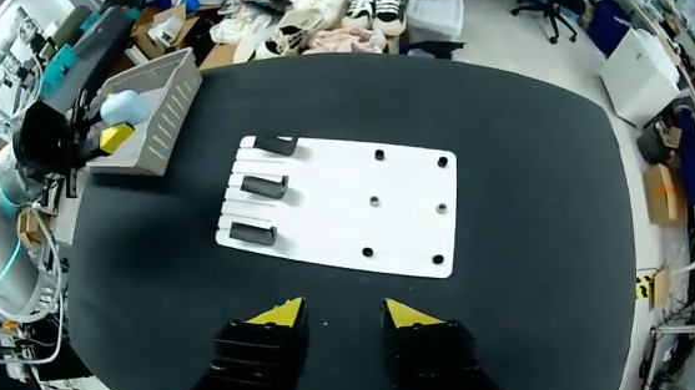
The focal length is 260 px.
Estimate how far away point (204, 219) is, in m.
0.34
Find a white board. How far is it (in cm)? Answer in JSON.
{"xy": [348, 201], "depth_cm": 31.5}
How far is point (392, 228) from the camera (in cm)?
30.0
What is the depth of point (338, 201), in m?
0.32
